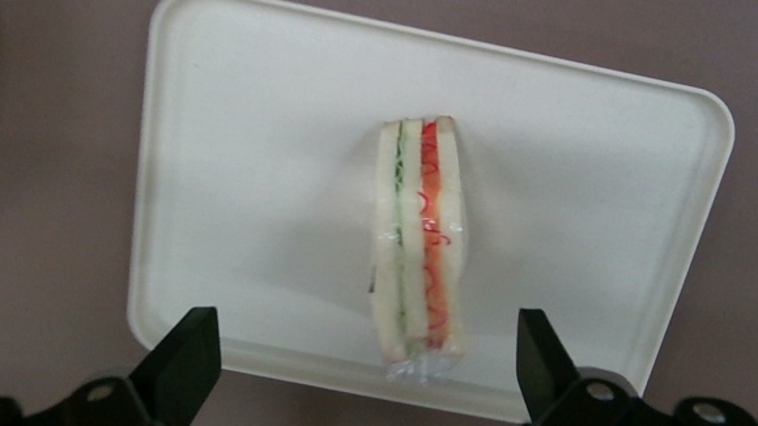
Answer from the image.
Input: Where is the sandwich left-right relative to the gripper fingers, and how far?
Output: right: 1.8cm
Input: Can you tell how far the sandwich is from the camera?
Output: approx. 27.4cm
Input: Is the cream tray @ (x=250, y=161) less than 43cm from where the fingers end?
Output: yep
